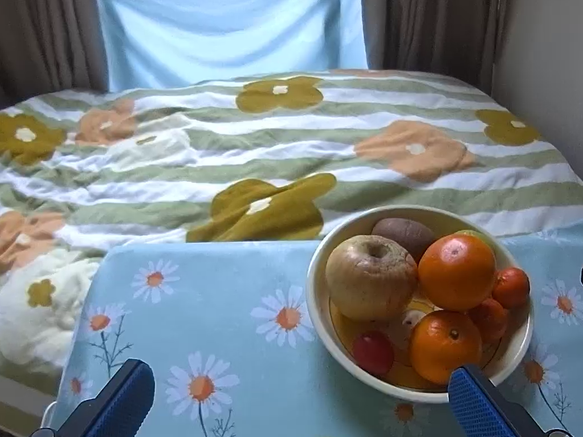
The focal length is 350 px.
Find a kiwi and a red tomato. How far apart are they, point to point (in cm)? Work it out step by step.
Kiwi: at (405, 232), depth ≈ 30.7 cm
Red tomato: at (373, 350), depth ≈ 24.6 cm
Difference across the image ≈ 10.0 cm
Depth difference = 30.7 - 24.6 = 6.1 cm
Straight-line distance = √(difference across the image² + depth difference²) = √(10.0² + 6.1²) = 11.7 cm
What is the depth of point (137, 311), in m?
0.310
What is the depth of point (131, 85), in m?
1.289
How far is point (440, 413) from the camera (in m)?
0.239
